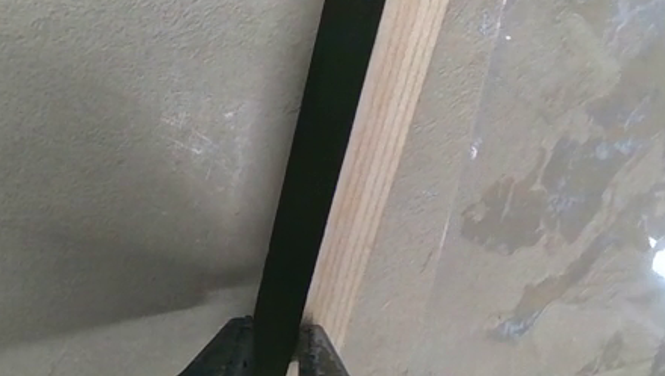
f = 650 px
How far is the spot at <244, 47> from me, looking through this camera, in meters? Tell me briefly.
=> The estimated depth of the spot at <244, 47> from the camera is 0.130 m.
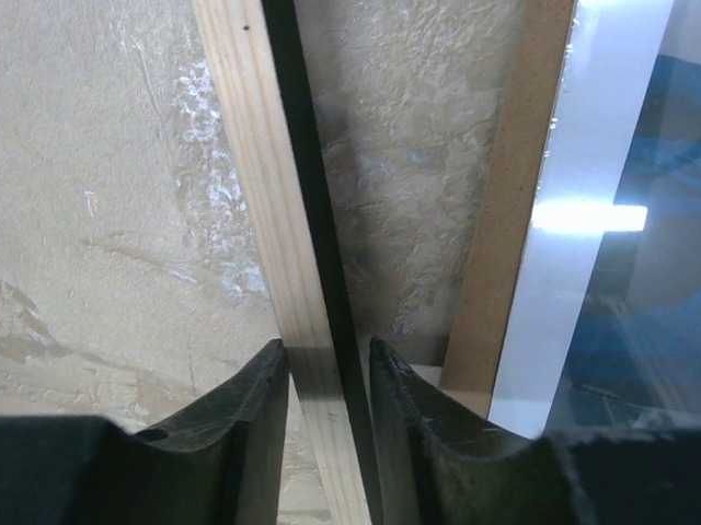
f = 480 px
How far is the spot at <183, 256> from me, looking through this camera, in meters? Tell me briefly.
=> The estimated depth of the spot at <183, 256> from the camera is 0.154 m.
